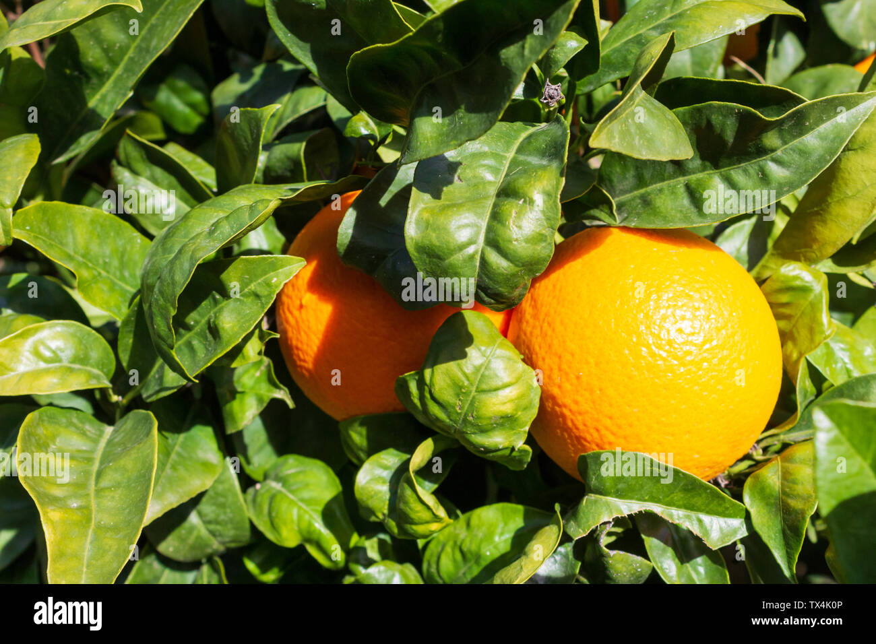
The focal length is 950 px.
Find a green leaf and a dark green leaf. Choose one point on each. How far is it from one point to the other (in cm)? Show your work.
Green leaf: at (207, 242), depth ≈ 26.3 cm
Dark green leaf: at (87, 489), depth ≈ 28.8 cm
Gap in the image plane ≈ 8.4 cm
Depth gap = 28.8 - 26.3 = 2.5 cm
Distance = √(gap in the image plane² + depth gap²) = √(8.4² + 2.5²) = 8.8 cm
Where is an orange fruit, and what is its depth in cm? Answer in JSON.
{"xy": [647, 350], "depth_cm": 26.9}
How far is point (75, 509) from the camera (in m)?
0.279
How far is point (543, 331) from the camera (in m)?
0.281
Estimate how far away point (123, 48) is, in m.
0.334
